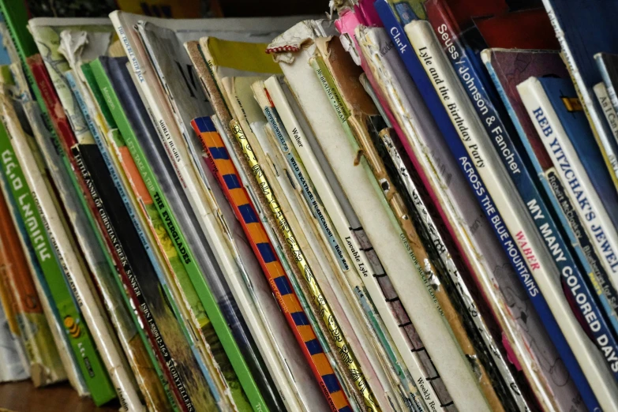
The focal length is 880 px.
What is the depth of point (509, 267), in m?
0.481
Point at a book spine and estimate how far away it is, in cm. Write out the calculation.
Location: (406, 229)
Edges: (316, 58), (500, 409)
Span in pixels = √((500 − 316)² + (409 − 58)²) = 396 px
Real span ≈ 22.8 cm
Depth = focal length × real span ÷ span in pixels = 880 × 22.8 ÷ 396 = 50.7 cm
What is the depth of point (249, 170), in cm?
56.5
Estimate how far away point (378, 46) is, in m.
0.487
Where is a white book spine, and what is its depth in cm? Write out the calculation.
Location: (196, 189)
Edges: (117, 13), (278, 388)
Span in pixels = √((278 − 117)² + (388 − 13)²) = 408 px
Real span ≈ 26.9 cm
Depth = focal length × real span ÷ span in pixels = 880 × 26.9 ÷ 408 = 58.0 cm
